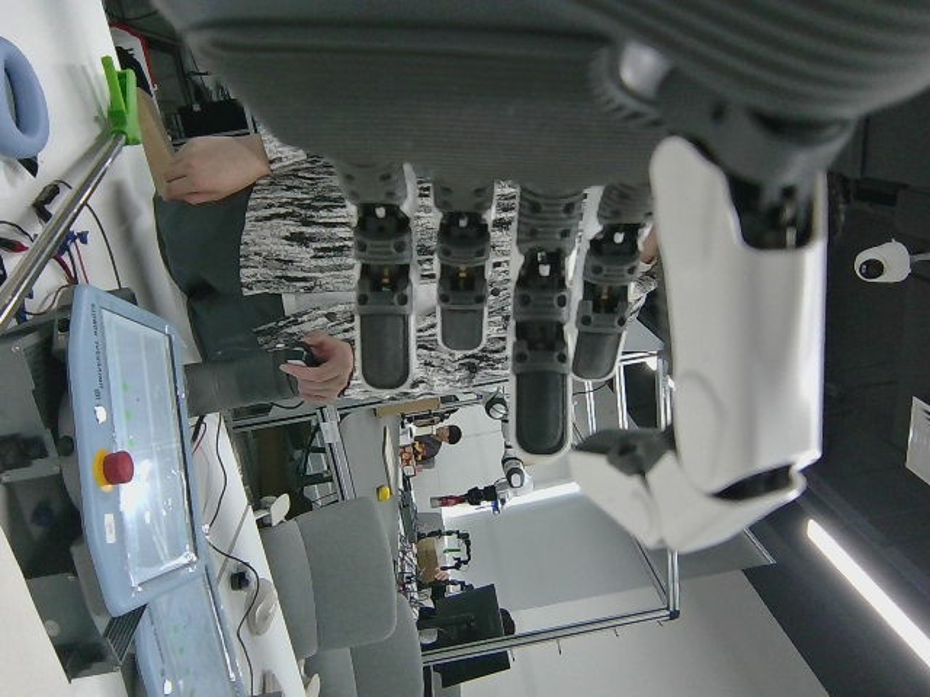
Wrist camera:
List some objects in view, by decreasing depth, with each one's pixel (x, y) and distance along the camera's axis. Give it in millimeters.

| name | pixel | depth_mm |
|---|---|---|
| gray office chair | [332, 567] | 2114 |
| green plastic clamp | [122, 111] | 933 |
| blue ring | [23, 124] | 576 |
| metal rod | [19, 282] | 560 |

